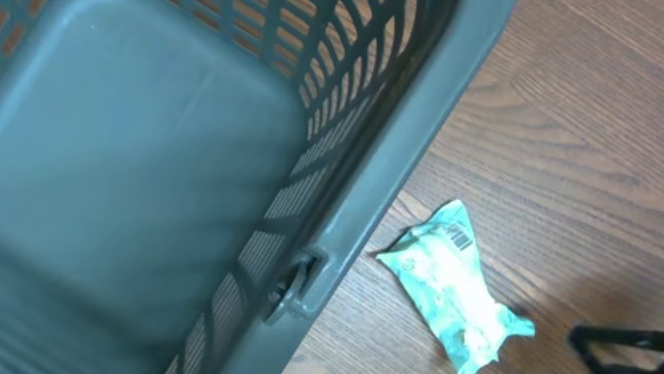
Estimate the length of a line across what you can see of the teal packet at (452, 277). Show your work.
Physical size ≈ 12.2 cm
Edges: (416, 226), (499, 345)
Size in the image = √((499 − 416)² + (345 − 226)²) = 145 px
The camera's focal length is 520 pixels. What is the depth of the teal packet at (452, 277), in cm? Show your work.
Depth = focal length × physical size / size in the image = 520 × 12.2 / 145 = 43.8 cm
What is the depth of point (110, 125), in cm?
41.7
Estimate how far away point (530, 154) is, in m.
0.440
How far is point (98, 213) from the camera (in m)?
0.418
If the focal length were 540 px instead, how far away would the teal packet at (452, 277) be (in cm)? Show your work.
Depth = focal length × physical size / size in the image = 540 × 12.2 / 145 = 45.4 cm
